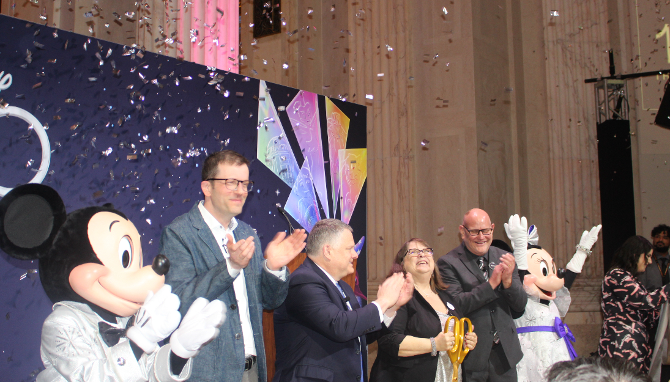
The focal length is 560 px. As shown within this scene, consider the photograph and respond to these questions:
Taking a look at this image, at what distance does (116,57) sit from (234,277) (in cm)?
135

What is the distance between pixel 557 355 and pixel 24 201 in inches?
129

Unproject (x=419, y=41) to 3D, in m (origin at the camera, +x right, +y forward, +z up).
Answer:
(1.04, 6.97, 1.83)

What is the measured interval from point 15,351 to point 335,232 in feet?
5.12

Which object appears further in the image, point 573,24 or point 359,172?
point 573,24

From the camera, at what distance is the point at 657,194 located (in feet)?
25.0

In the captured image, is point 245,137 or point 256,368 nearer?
point 256,368

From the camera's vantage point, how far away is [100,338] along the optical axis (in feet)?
6.65

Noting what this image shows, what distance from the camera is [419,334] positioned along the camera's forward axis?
3.20m

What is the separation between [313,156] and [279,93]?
1.59 ft

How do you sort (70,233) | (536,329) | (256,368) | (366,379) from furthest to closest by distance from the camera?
1. (536,329)
2. (366,379)
3. (256,368)
4. (70,233)

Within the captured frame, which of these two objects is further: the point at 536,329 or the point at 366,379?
the point at 536,329

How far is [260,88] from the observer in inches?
139

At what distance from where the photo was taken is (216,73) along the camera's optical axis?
330 cm

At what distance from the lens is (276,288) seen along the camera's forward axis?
2.68 m

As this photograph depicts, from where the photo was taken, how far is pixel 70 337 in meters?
1.93

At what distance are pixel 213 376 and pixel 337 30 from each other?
618 cm

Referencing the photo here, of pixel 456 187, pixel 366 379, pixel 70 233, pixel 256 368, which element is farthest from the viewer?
pixel 456 187

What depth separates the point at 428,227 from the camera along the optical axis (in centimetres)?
673

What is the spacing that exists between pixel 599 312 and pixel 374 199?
2.92 metres

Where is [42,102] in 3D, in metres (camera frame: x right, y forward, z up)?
(-1.34, 2.54, 0.40)

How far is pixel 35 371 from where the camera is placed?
2460 mm

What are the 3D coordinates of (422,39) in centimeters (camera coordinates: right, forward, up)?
(107, 694, 186)
